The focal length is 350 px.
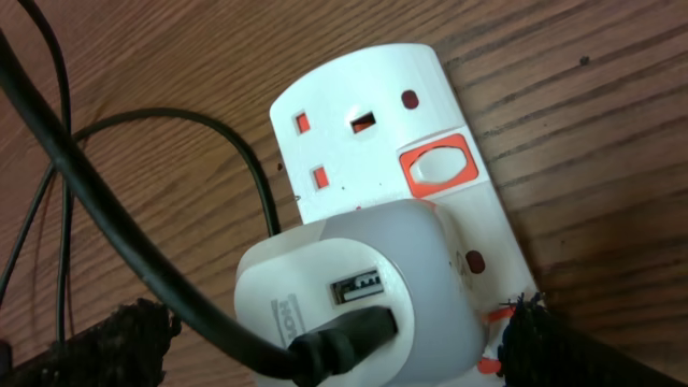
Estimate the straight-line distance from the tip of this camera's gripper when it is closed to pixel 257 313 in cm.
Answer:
2.3

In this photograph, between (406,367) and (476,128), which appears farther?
(476,128)

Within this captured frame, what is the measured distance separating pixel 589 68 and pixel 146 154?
22.0 centimetres

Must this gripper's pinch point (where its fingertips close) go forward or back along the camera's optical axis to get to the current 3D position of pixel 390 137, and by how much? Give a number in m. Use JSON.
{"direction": "forward", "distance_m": 0.020}

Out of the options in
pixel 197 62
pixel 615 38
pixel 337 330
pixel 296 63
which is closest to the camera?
pixel 337 330

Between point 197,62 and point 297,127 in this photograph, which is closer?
point 297,127

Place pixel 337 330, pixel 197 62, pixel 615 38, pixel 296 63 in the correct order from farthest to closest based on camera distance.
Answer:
pixel 197 62 → pixel 296 63 → pixel 615 38 → pixel 337 330

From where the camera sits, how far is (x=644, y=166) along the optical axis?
0.345 ft

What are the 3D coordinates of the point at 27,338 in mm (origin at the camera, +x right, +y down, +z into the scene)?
(-238, 111, 263)

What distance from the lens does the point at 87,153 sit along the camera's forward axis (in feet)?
0.78

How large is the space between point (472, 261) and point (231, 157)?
5.01 inches

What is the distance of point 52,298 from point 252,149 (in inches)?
8.17

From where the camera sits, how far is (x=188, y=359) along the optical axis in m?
0.19

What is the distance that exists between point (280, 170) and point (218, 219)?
4.6 cm

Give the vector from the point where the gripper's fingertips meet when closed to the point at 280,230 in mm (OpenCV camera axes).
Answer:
(-28, -17, 69)

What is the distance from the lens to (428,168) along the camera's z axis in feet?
0.36

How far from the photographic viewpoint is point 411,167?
0.11 meters

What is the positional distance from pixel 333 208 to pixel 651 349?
4.15 inches

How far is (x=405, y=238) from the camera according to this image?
0.08 m

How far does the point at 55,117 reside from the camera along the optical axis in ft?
0.20

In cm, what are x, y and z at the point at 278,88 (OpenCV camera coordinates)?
(-3.0, -4.9, 16.7)

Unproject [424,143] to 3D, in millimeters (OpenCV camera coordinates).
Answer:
(27, -15, 111)

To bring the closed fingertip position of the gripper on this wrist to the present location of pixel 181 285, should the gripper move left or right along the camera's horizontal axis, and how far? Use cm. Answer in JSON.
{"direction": "left", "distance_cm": 2.4}

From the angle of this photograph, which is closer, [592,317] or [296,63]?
[592,317]

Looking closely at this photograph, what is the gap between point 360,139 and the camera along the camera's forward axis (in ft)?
0.39

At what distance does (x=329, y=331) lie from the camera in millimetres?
64
